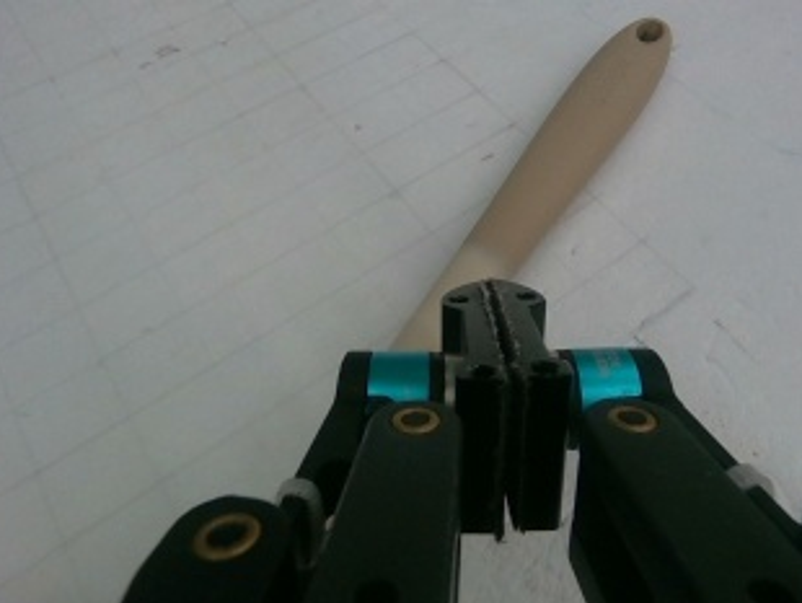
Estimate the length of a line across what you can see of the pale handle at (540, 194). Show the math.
Actual size ≈ 1.9 cm
Edge pixels: (513, 174), (563, 211)
Size in the image = √((563 − 513)² + (211 − 174)²) = 62 px
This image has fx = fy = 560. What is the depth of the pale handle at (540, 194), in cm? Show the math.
Distance from the camera = focal length × actual size / size in the image = 560 × 1.9 / 62 = 17.2 cm
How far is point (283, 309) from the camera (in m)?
0.16
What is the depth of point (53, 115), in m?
0.19
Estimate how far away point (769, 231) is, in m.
0.17
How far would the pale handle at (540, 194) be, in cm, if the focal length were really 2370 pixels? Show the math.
Distance from the camera = focal length × actual size / size in the image = 2370 × 1.9 / 62 = 72.6 cm
